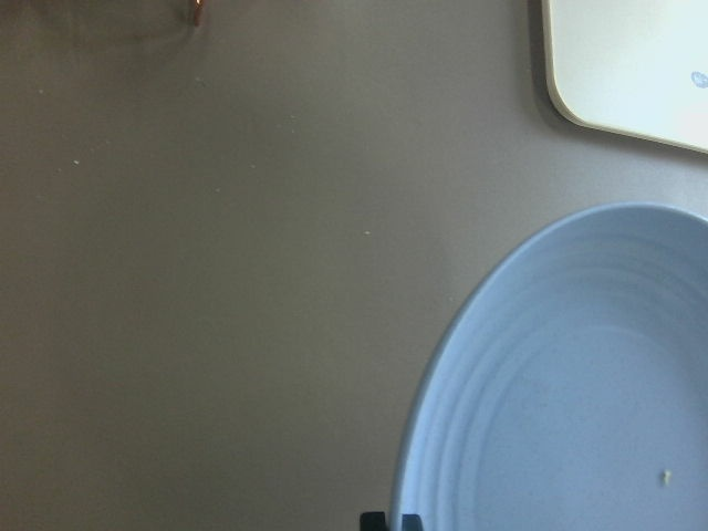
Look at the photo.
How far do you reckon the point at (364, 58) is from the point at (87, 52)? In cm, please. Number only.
16.7
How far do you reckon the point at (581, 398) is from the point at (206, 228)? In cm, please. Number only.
20.7
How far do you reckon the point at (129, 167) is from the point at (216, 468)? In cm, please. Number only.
16.8
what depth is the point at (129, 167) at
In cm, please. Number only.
27.7
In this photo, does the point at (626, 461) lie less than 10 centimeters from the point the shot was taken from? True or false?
False.
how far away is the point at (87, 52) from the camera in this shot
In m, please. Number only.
0.276
